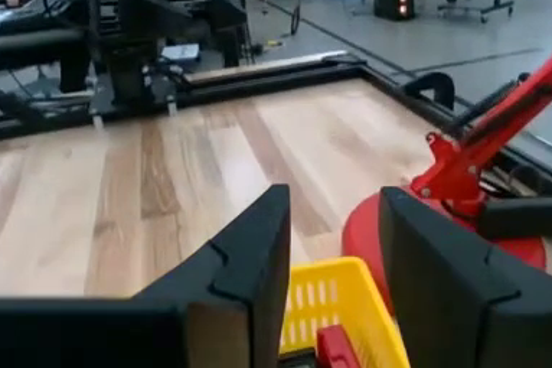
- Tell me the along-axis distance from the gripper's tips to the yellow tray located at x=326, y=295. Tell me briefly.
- 135 mm ahead.
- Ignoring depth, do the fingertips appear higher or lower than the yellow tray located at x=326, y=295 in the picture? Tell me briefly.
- The fingertips are higher in the picture.
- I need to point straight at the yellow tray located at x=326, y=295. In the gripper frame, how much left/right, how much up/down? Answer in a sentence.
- It's 10 mm to the right and 141 mm down in the gripper's frame.
